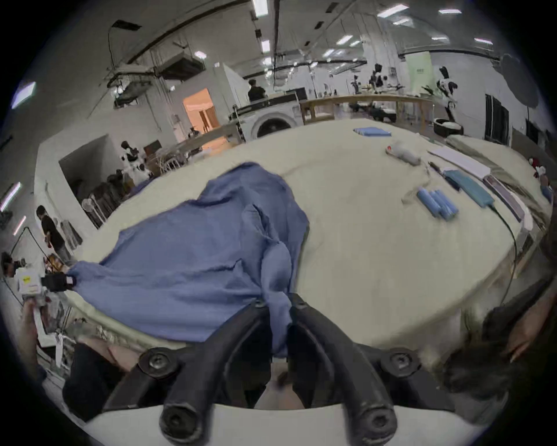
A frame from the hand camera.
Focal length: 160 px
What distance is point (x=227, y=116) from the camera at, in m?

Approximately 5.065 m.

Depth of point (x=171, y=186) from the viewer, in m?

Somewhere near 0.691 m.

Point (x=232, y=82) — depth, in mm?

Close to 4562 mm.

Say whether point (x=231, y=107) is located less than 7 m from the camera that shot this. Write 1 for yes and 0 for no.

1

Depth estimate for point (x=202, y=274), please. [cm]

It's roughly 20.8 cm from the lens.

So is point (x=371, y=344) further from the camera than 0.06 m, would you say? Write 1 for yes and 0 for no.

1

